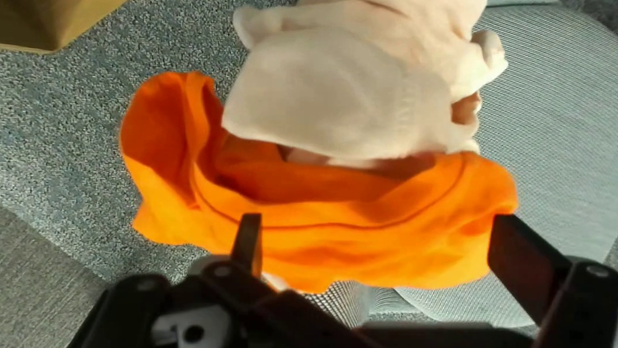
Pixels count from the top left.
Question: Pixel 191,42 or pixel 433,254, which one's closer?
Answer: Pixel 433,254

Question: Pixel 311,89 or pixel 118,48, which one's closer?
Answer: Pixel 311,89

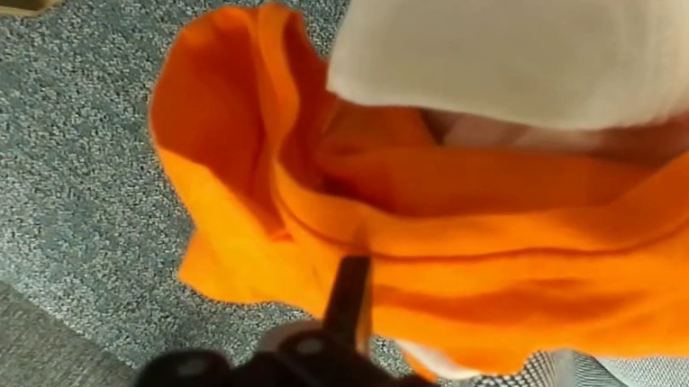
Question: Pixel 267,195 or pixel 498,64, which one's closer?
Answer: Pixel 498,64

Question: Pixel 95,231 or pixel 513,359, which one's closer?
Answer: Pixel 513,359

